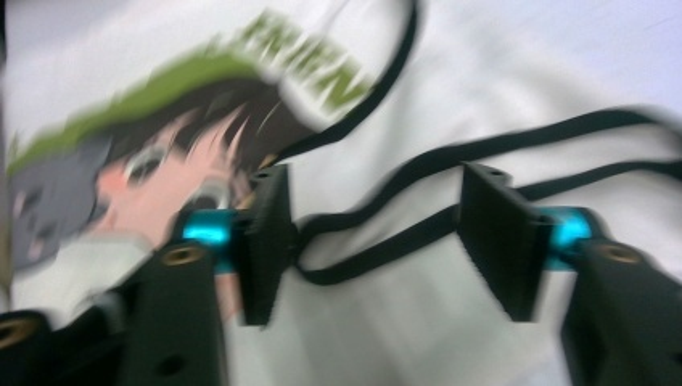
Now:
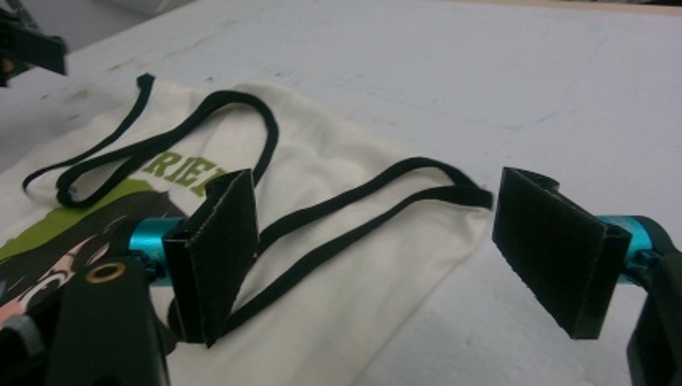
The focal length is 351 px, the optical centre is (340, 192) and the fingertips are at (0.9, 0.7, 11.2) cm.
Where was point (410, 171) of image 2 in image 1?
[618, 127]
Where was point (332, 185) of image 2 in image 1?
[496, 120]
